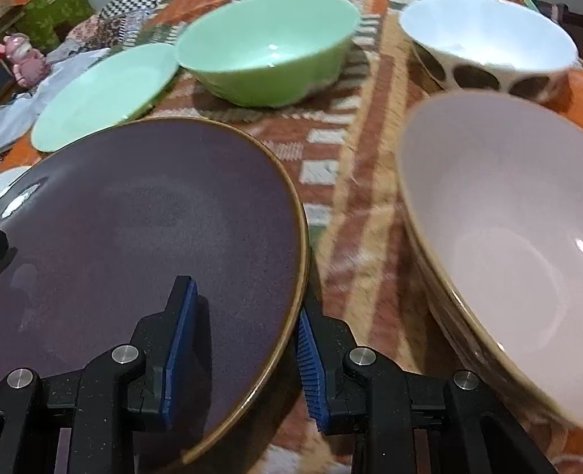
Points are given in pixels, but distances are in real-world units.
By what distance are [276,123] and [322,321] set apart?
0.485 feet

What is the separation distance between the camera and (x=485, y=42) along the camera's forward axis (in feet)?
0.775

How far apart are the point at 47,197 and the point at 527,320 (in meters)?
0.248

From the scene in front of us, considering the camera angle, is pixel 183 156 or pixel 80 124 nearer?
pixel 183 156

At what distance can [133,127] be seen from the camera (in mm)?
170

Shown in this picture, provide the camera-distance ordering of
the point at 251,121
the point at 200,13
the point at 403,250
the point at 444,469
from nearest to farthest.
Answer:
the point at 444,469, the point at 403,250, the point at 251,121, the point at 200,13

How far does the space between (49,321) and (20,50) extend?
1.082 meters

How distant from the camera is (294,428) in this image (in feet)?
0.372

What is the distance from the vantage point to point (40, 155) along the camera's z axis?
0.277m

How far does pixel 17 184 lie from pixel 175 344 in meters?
0.168

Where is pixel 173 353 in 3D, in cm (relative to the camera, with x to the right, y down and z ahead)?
(-2.7, 2.8, 7.8)

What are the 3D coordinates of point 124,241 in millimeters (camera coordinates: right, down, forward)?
(-75, 3, 145)

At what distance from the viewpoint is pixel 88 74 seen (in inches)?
13.54

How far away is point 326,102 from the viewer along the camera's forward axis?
0.224 m

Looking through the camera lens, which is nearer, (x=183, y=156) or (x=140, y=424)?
(x=140, y=424)

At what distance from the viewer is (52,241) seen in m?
0.149

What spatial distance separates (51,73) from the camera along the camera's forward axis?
2.497 feet
